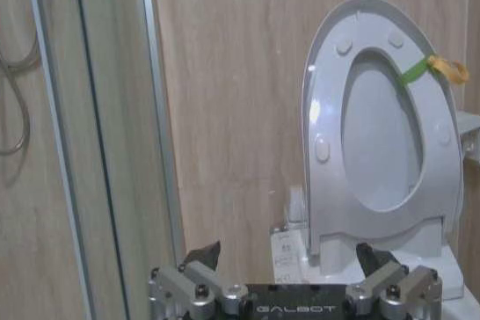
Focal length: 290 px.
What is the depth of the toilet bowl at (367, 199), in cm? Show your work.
Actual span ≈ 46.6 cm
Edge pixels: (287, 219), (461, 176)
Span in the image = sqrt((461 - 287)^2 + (219 - 176)^2) = 179 px
Depth = focal length * actual span / span in the image = 290 * 46.6 / 179 = 75.5 cm
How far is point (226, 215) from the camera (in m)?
1.038
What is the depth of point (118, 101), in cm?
80.3
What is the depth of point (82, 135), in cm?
91.0
